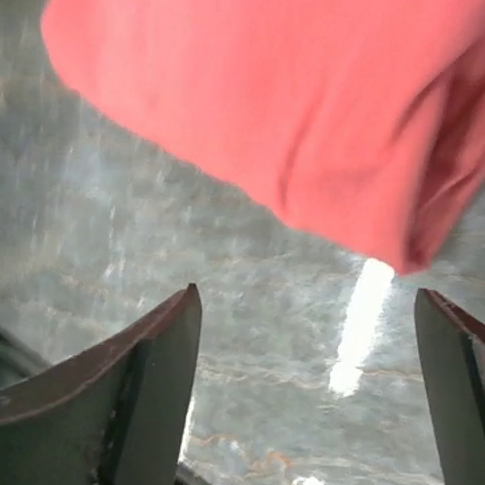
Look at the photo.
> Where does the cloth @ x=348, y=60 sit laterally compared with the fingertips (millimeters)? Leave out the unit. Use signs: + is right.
+16
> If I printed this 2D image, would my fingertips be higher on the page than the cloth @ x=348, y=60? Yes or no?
No.
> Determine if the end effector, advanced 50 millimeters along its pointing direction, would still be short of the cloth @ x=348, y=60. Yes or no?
Yes.
